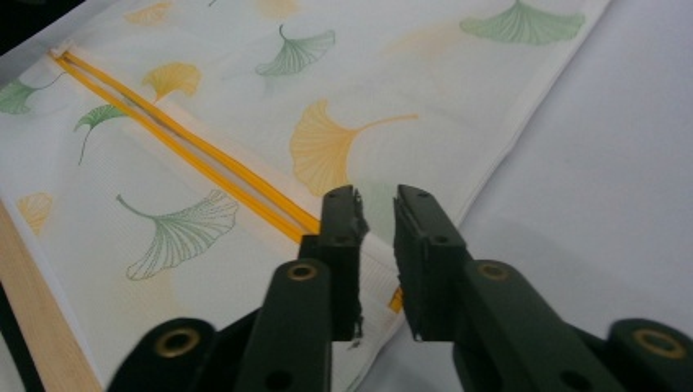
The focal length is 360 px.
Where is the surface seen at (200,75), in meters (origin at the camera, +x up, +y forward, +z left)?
(0.081, 0.241, 0.099)

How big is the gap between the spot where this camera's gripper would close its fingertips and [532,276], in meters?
0.061

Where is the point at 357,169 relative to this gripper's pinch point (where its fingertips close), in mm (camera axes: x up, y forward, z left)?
(19, 51, 4)

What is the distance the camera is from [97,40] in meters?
0.309

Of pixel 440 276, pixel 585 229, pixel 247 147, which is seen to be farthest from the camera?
pixel 247 147

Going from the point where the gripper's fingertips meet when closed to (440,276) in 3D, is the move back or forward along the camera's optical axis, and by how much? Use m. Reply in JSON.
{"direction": "back", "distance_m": 0.041}

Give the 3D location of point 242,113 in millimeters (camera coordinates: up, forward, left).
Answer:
(48, 209, 61)

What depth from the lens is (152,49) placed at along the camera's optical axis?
0.276m

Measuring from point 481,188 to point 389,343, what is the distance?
0.074m

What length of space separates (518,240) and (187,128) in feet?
0.620

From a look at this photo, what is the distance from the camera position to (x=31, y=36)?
1.134 feet

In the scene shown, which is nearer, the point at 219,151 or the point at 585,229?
the point at 585,229

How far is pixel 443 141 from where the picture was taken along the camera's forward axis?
0.526ft

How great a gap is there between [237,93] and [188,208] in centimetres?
8.4

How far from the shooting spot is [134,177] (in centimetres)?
19.7

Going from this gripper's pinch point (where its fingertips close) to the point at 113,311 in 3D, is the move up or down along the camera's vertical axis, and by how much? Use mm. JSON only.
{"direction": "down", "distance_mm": 44}

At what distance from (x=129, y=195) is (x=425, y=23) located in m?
0.194

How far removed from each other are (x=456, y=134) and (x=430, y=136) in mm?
12

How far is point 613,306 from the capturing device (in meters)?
0.113

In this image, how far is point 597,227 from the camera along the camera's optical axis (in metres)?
0.126

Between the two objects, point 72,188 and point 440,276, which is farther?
point 72,188

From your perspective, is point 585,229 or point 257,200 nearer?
point 585,229

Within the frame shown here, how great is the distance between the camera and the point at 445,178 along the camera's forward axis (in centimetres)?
15.0

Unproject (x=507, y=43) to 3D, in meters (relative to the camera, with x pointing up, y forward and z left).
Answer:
(0.079, 0.184, -0.084)

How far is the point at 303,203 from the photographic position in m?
0.162

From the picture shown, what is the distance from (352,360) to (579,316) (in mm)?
75

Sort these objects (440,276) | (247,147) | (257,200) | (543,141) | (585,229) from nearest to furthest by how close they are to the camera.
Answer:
1. (440,276)
2. (585,229)
3. (543,141)
4. (257,200)
5. (247,147)
